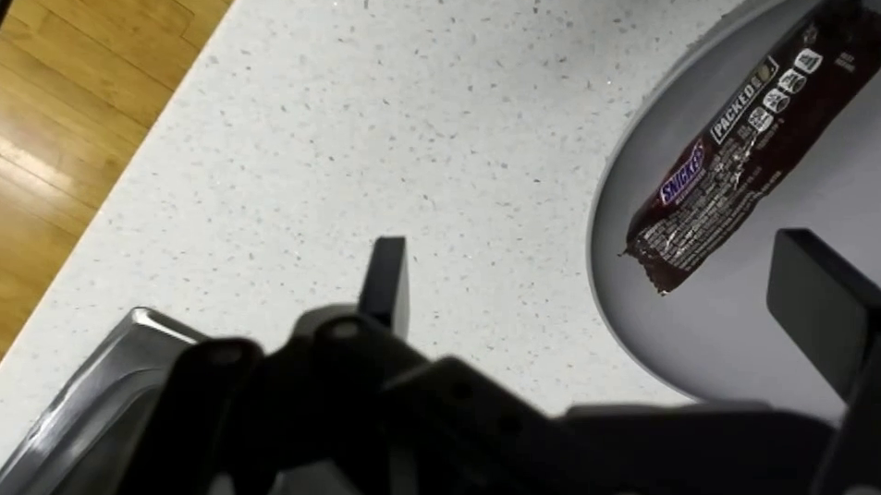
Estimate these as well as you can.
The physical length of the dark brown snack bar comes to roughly 12.9 cm.
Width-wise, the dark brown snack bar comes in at 3.4 cm.
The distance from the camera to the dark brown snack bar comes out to 23.4 cm.
